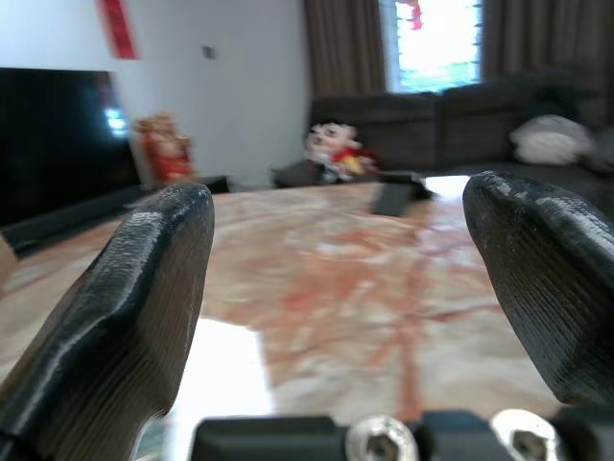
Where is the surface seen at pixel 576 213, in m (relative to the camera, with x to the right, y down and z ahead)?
(0.046, -0.002, 0.066)

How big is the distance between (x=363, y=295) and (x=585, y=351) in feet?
1.181

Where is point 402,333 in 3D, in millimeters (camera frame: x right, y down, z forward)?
(87, 93, 344)

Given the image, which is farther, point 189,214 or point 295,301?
point 295,301

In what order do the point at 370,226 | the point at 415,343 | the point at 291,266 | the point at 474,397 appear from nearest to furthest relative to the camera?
1. the point at 474,397
2. the point at 415,343
3. the point at 291,266
4. the point at 370,226

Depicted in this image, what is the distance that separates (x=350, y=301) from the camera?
1.349 feet

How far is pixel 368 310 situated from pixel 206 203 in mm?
322

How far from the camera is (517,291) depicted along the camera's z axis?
0.079m

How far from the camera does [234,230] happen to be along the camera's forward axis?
721mm

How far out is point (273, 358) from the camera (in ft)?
1.108

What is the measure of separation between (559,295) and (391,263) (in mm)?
421

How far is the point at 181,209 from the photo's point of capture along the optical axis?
7.3 centimetres

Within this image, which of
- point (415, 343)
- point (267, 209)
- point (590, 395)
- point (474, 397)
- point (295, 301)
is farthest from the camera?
point (267, 209)

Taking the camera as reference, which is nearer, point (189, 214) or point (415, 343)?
point (189, 214)

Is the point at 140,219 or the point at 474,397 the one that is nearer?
the point at 140,219

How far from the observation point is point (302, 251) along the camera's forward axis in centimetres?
56.3

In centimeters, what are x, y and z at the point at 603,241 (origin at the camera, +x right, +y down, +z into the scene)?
(4.6, 0.2, 6.0)

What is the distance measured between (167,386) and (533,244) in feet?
0.234

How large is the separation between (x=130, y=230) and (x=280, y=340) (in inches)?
12.38

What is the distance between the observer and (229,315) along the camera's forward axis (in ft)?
1.379

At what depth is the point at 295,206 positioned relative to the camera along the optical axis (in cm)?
82.0

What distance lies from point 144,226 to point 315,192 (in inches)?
33.08

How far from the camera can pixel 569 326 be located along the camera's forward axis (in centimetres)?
6.5
